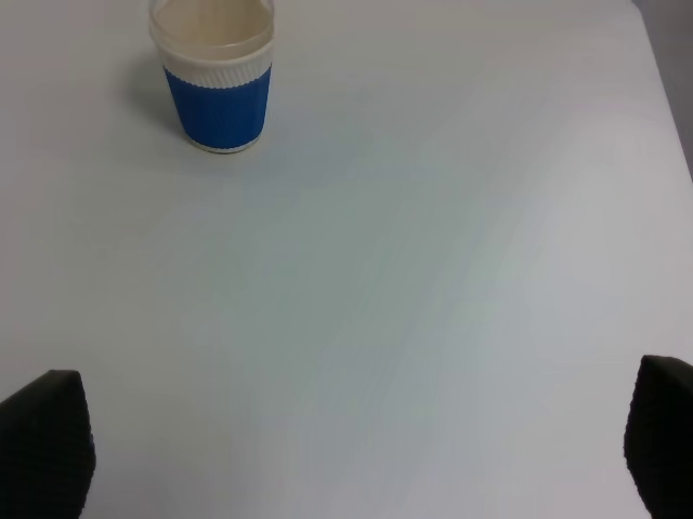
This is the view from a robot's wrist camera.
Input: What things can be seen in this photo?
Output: A white cup with a blue sleeve, a pale tabletop and two black gripper fingers are in view.
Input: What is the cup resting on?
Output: On a pale, smooth tabletop.
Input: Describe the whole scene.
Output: The camera looks down at a pale, mostly bare surface with a soft sheen. A single cup with a blue band stands near the top left, cut off slightly by the top edge of the photo. Dark gripper fingers show at the lower left and lower right.
Input: Please determine whether the spot at pixel (336,131) is closer to the camera than the blue-sleeved white cup at (213,75). Write 1 for yes and 0 for no.
Output: 0
